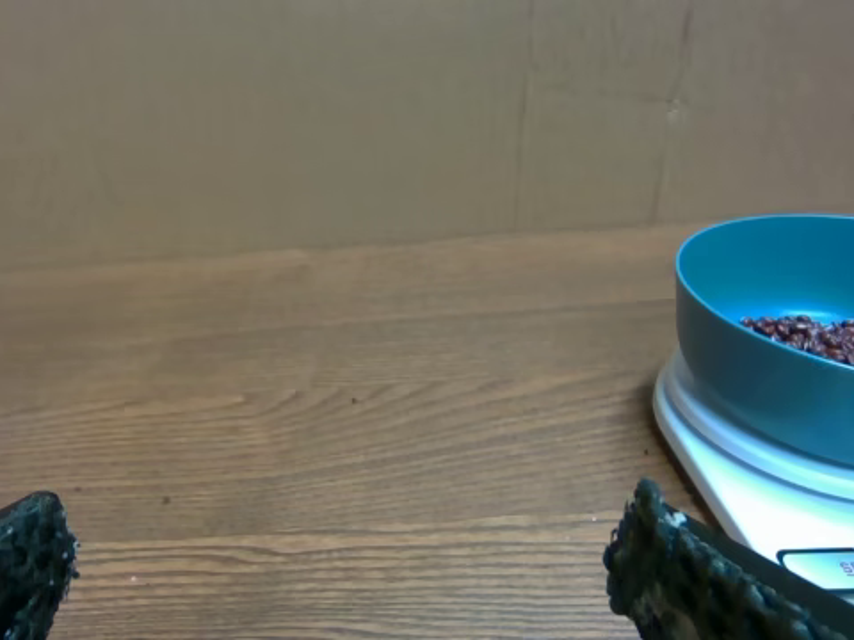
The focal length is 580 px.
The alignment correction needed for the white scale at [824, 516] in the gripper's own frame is 8.2 inches to the right and 4.6 inches down.
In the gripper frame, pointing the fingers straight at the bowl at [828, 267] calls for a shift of 11.0 inches to the right and 1.9 inches down.
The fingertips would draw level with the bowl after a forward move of 9.8 inches.
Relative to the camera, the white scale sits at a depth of 10.0 inches.
